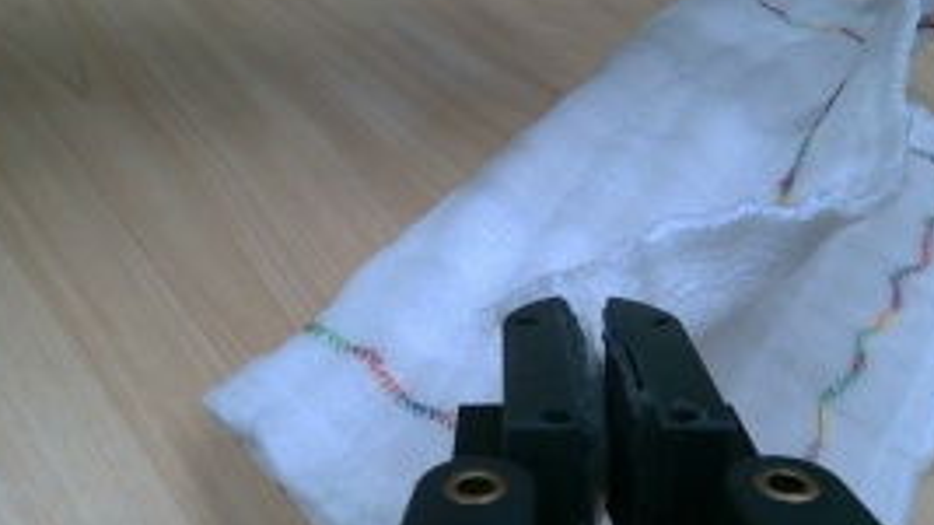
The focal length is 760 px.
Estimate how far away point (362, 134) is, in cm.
24.6
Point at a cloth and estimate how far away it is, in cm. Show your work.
Pixel: (697, 190)
Edge pixels: (567, 96), (908, 499)
Apparent size = √((908 - 567)² + (499 - 96)²) = 528 px
True size ≈ 15.9 cm
Depth = focal length × true size / apparent size = 760 × 15.9 / 528 = 22.9 cm
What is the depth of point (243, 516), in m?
0.17
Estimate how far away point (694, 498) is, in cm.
7.7
